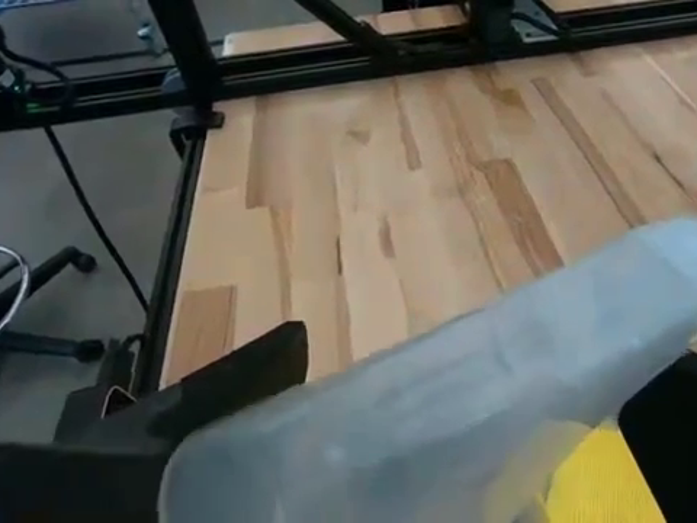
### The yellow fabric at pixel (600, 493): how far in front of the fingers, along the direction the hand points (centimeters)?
11.3 centimeters

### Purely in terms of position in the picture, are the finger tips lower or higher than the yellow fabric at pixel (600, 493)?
higher

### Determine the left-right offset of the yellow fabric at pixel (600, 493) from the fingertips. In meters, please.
right 0.097 meters

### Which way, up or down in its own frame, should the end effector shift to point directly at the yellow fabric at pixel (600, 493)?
down

